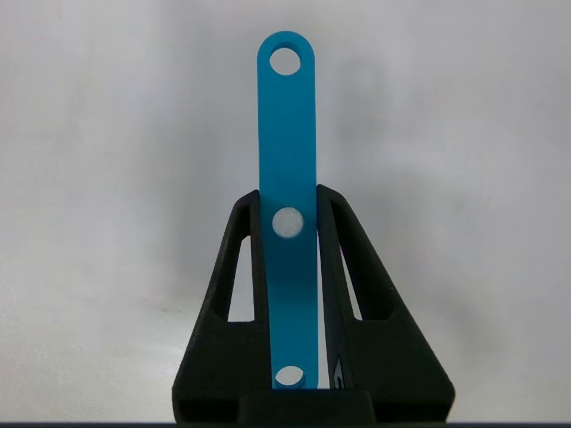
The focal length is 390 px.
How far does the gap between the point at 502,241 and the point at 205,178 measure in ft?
0.47

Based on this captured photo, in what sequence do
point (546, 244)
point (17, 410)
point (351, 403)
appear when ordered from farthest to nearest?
point (546, 244) > point (17, 410) > point (351, 403)

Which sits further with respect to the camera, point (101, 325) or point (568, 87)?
point (568, 87)

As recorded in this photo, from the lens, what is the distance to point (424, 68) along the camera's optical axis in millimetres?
188

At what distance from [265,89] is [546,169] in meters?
0.15

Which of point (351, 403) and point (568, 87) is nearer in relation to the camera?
point (351, 403)

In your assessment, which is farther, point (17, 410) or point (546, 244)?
point (546, 244)

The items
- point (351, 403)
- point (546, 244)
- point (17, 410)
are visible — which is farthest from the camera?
point (546, 244)

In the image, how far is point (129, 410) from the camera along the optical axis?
0.16m

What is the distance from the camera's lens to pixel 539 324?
0.19 metres

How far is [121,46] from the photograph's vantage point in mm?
168

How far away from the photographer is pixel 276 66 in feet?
0.57

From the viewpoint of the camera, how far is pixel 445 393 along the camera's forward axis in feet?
0.23

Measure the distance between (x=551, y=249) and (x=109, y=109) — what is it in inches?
8.54

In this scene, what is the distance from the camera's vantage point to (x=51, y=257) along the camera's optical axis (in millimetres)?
161

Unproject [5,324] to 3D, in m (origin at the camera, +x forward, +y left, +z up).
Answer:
(0.157, 0.121, -0.048)

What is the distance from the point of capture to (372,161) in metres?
0.18

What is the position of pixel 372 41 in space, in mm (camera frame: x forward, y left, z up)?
(185, -40, 80)

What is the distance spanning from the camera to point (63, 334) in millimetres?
161

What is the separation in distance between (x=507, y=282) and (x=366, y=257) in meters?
0.12

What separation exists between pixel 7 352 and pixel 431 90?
8.84 inches

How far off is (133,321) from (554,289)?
198 mm

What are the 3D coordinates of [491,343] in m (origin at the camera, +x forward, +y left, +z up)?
(0.188, -0.096, -0.061)
